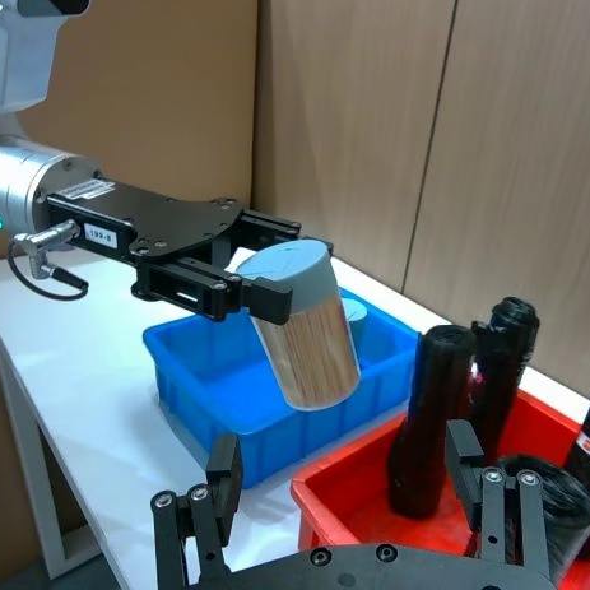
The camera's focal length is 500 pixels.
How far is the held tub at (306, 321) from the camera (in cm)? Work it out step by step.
True size ≈ 9.1 cm
Opposite edges: (278, 245), (328, 407)
Size in the image = √((328 - 278)² + (407 - 245)²) = 170 px
Distance from the camera = focal length · true size / size in the image = 500 · 9.1 / 170 = 26.8 cm
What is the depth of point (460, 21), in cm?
59.9
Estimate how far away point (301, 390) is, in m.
0.27
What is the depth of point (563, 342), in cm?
59.7
